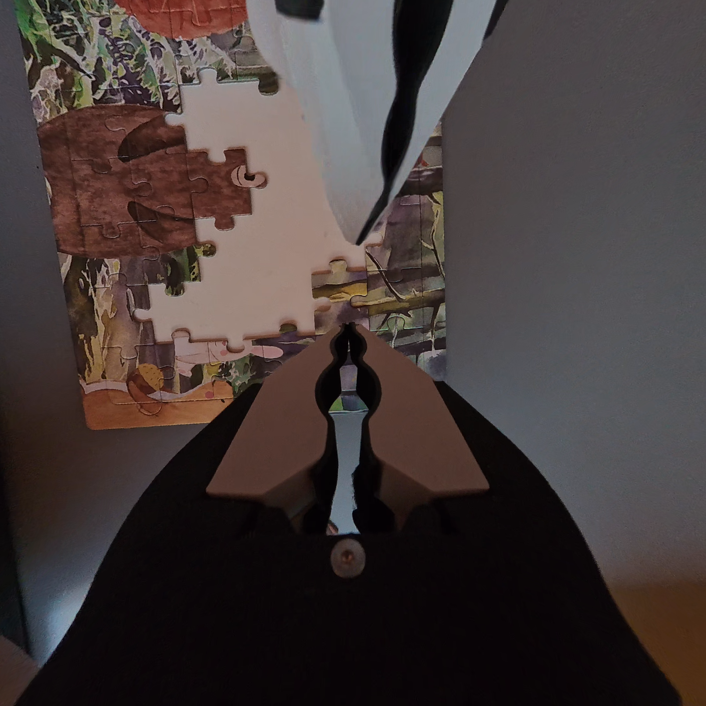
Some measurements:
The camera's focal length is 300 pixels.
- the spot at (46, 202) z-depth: 16.3 cm
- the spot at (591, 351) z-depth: 17.5 cm
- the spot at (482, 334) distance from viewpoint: 17.3 cm
